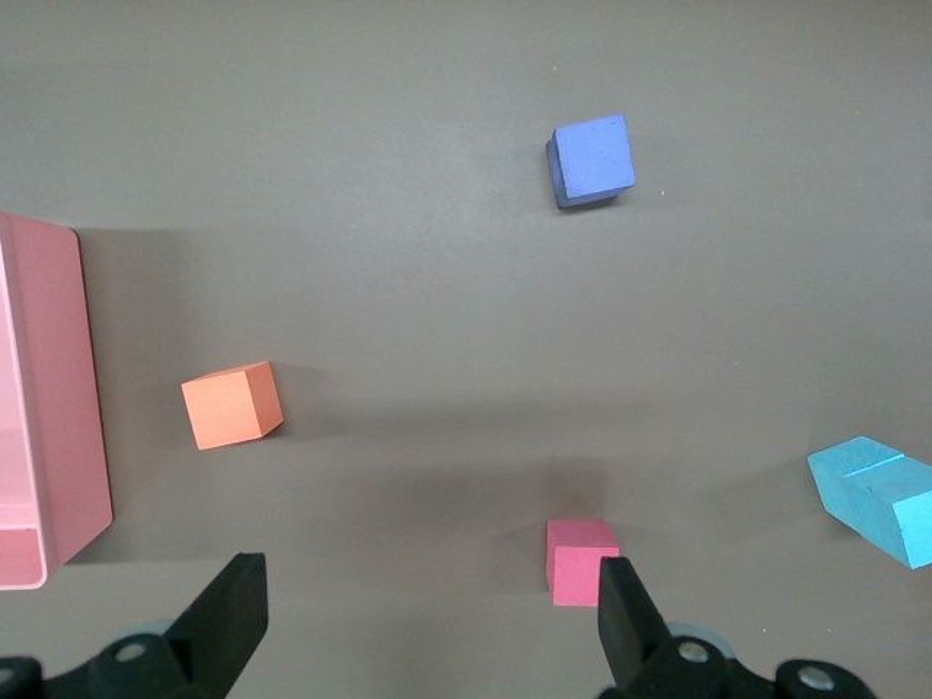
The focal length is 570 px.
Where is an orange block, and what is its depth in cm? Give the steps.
Location: (230, 404)
Edge pixels: (189, 416), (277, 395)
Span in the image = √((277 - 189)² + (416 - 395)²) = 90 px
Real span ≈ 7.9 cm
Distance from the camera = focal length · real span / span in the image = 570 · 7.9 / 90 = 50.0 cm
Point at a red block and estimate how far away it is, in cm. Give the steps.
Location: (577, 542)
Edge pixels: (583, 520), (583, 605)
Span in the image = 605 - 520 = 85 px
Real span ≈ 7.8 cm
Distance from the camera = focal length · real span / span in the image = 570 · 7.8 / 85 = 52.3 cm
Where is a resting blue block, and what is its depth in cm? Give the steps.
Location: (871, 487)
Edge pixels: (856, 531), (905, 456)
Span in the image = √((905 - 856)² + (531 - 456)²) = 90 px
Real span ≈ 7.9 cm
Distance from the camera = focal length · real span / span in the image = 570 · 7.9 / 90 = 50.0 cm
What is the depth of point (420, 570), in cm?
57.9
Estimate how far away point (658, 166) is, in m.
0.525
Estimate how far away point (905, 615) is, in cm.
58.1
